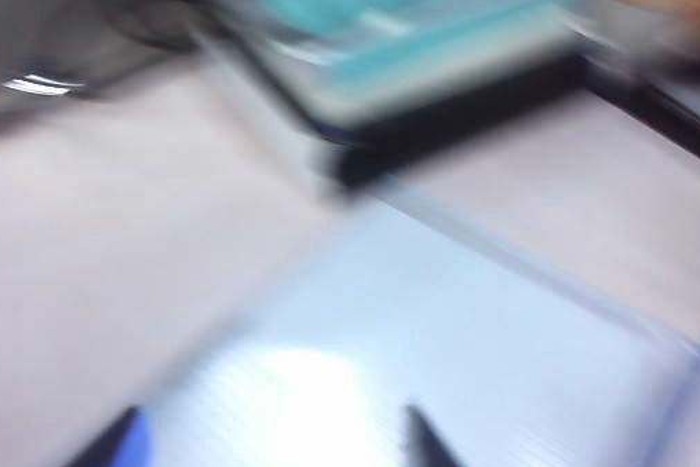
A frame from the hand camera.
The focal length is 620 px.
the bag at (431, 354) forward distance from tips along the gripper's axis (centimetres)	21
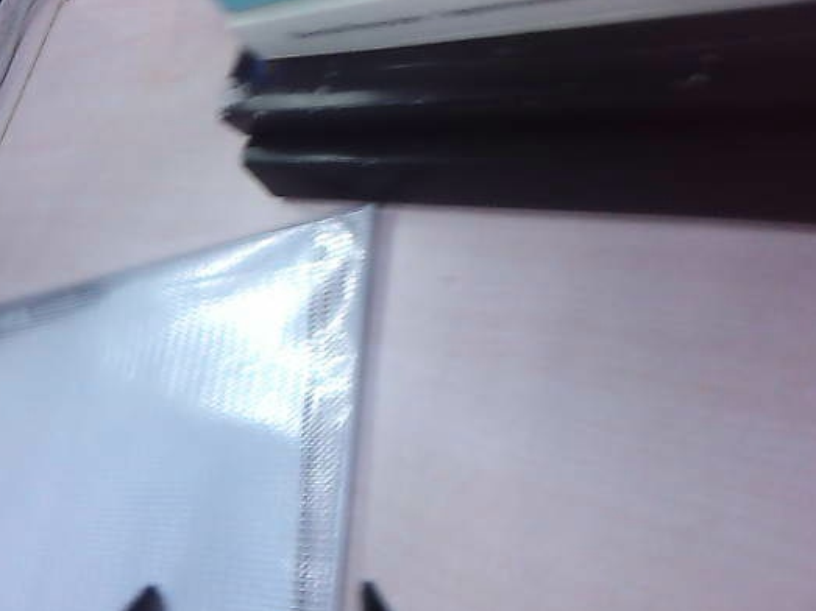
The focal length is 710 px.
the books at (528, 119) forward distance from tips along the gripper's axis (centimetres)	15
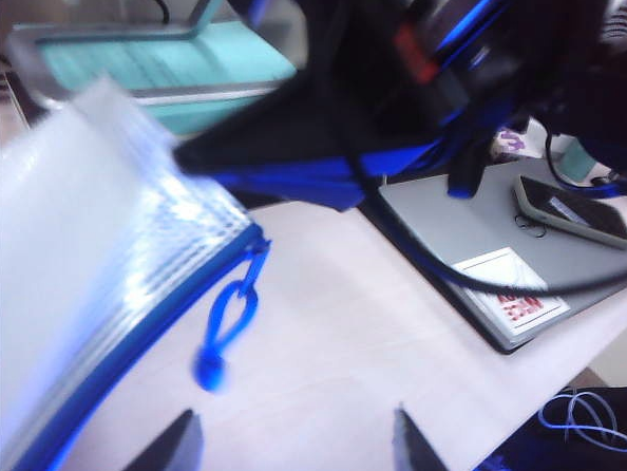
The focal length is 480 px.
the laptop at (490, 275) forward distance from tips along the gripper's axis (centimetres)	35
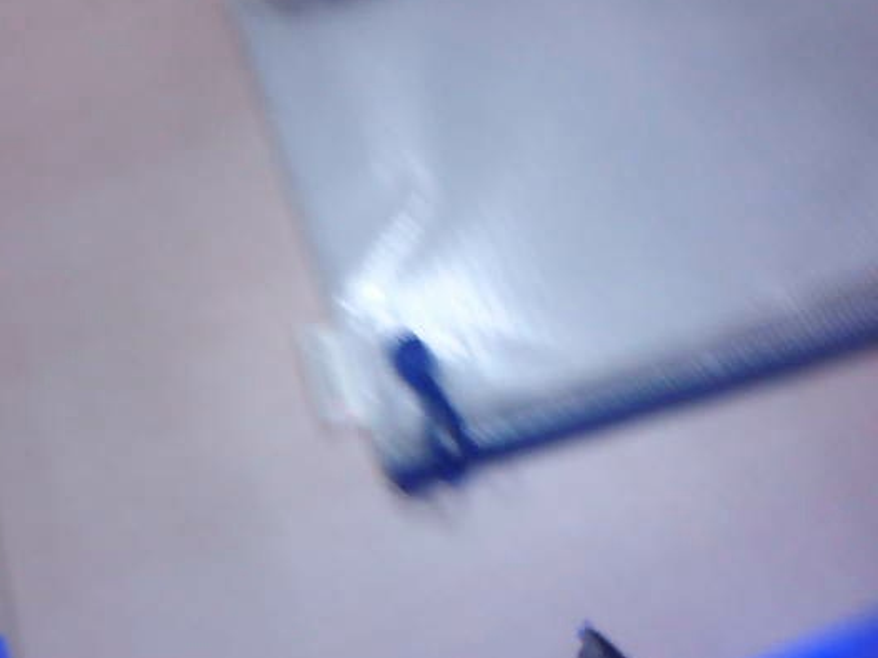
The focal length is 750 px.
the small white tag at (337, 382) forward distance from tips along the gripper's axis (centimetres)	18
